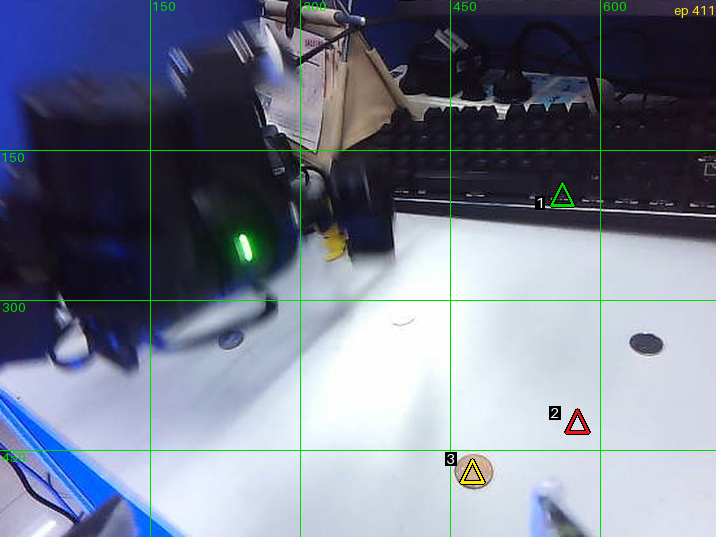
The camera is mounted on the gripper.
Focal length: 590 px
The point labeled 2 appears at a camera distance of 0.325 m.
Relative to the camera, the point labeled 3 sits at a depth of 0.314 m.
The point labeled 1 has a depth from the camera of 0.454 m.
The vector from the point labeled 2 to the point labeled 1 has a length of 0.196 m.
